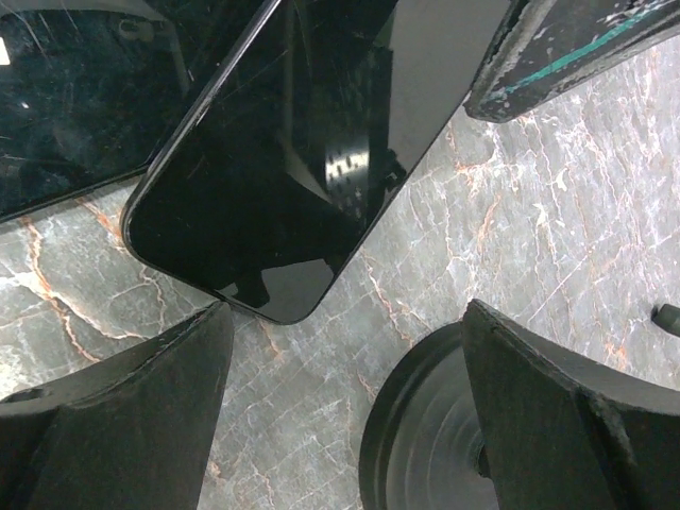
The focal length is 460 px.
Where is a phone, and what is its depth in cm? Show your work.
Position in the image: (285, 164)
Endpoints: (225, 60), (401, 185)
Size in the image = sqrt((401 - 225)^2 + (185 - 60)^2) = 216 px
True size: about 6.5 cm
Depth = focal length * true size / size in the image = 460 * 6.5 / 216 = 13.8 cm
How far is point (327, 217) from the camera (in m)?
0.15
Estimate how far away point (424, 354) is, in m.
0.20
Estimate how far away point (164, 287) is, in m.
0.14
